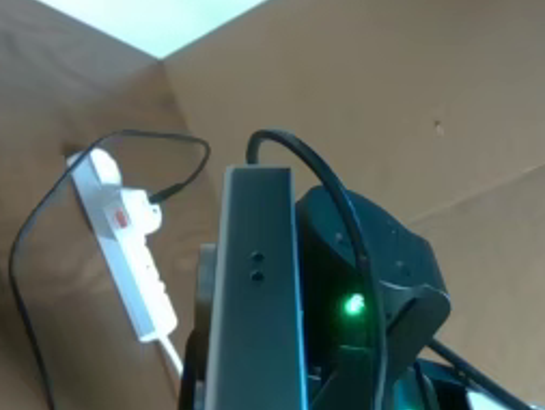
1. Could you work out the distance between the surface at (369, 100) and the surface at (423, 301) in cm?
81.7
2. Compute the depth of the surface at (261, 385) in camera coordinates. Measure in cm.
8.0
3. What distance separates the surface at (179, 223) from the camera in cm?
95.9
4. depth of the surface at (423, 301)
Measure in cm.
26.0
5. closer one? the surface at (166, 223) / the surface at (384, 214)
surface at (384, 214)
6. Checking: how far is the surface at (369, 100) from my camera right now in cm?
104.9
